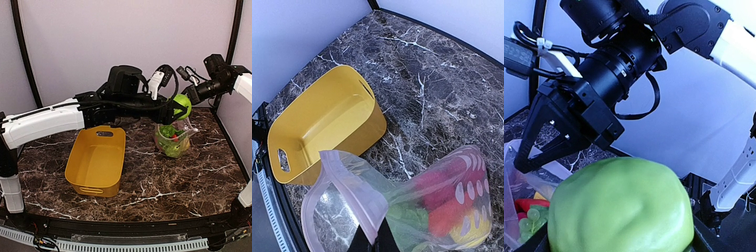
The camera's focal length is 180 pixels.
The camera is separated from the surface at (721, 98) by 49.7cm.
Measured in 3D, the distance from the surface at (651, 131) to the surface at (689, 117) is 14.4cm.
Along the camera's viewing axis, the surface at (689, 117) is 56.0cm out.
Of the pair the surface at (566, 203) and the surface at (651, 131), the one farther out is the surface at (651, 131).
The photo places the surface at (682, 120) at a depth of 57.1cm.
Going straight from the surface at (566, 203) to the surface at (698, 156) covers 62.2cm.
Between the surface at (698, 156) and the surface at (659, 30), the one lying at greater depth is the surface at (698, 156).
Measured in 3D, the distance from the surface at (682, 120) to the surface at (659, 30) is 45.0cm.
